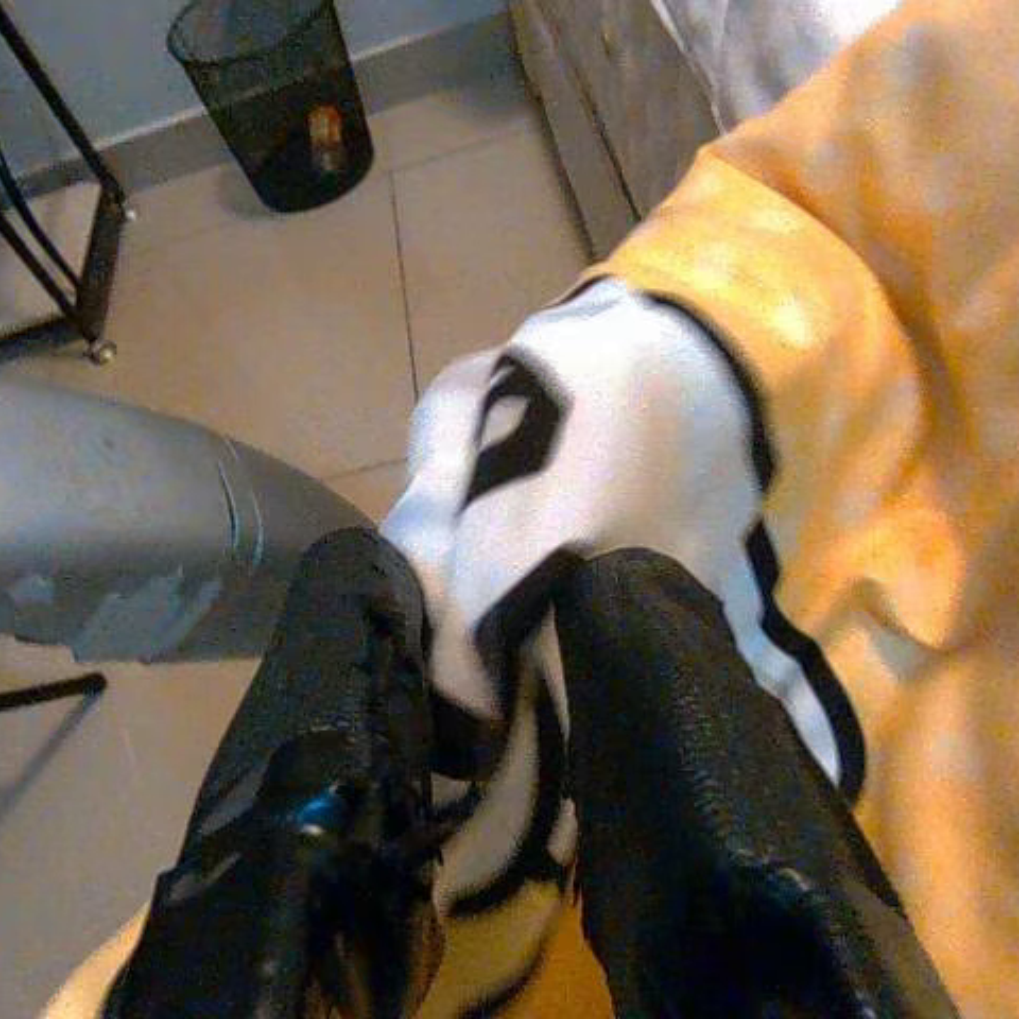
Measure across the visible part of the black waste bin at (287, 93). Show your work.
Real span ≈ 20.2 cm
Edges: (213, 115), (354, 75)
Span in the image = √((354 − 213)² + (115 − 75)²) = 147 px
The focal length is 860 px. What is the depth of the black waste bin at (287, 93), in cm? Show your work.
Depth = focal length × real span / span in the image = 860 × 20.2 / 147 = 118.2 cm
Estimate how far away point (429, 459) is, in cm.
10.7
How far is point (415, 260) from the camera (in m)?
1.08
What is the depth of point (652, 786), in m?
0.06
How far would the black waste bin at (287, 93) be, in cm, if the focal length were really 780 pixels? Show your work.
Depth = focal length × real span / span in the image = 780 × 20.2 / 147 = 107.2 cm
